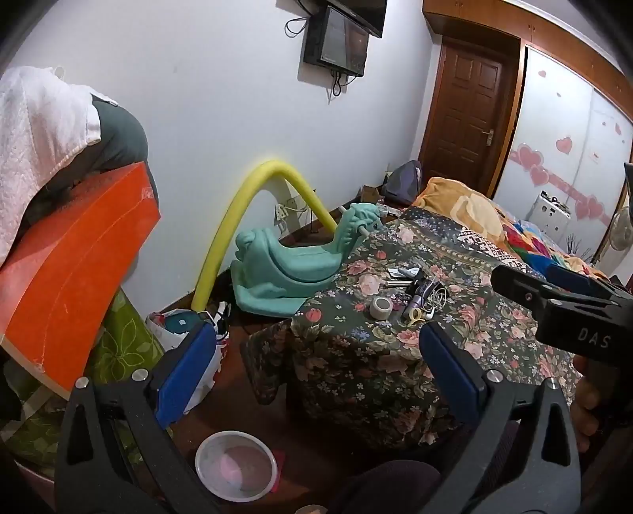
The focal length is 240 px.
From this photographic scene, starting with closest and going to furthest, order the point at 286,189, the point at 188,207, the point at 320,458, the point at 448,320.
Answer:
the point at 448,320 < the point at 320,458 < the point at 188,207 < the point at 286,189

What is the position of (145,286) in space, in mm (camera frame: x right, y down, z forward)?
(-595, 109, 688)

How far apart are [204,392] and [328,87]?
138.3 cm

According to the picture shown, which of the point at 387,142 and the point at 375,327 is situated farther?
the point at 387,142

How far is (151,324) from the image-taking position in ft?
1.721

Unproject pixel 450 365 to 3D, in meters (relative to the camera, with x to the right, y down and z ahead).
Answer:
(0.051, 0.042, 0.076)

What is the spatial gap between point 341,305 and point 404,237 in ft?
1.031

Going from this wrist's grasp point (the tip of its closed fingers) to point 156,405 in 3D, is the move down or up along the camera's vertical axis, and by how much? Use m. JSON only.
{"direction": "down", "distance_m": 0.017}

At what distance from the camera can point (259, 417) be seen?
2.041 feet

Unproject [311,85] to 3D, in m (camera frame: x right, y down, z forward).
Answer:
(-0.024, -0.761, 0.900)

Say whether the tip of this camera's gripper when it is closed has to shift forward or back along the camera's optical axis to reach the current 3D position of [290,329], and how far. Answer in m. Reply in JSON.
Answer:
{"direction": "forward", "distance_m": 0.240}

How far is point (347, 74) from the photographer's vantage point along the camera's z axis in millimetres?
958

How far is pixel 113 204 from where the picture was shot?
0.187 metres

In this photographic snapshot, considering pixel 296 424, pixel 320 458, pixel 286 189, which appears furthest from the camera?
pixel 286 189

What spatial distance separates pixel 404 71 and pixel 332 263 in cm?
187.1

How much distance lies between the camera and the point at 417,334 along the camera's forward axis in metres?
0.365

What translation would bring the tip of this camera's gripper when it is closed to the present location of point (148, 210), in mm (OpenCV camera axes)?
(-220, -93, 129)

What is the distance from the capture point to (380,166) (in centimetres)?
202.6

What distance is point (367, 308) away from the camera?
1.375 feet

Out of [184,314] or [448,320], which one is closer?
[448,320]

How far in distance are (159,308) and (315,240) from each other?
915 mm

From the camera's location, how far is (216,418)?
58.8cm

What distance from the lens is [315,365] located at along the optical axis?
38.2cm

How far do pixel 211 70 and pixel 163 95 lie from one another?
17.1 cm

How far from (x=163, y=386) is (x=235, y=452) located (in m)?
0.688

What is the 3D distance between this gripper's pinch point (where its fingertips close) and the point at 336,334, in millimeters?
240

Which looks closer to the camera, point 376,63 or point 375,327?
point 375,327
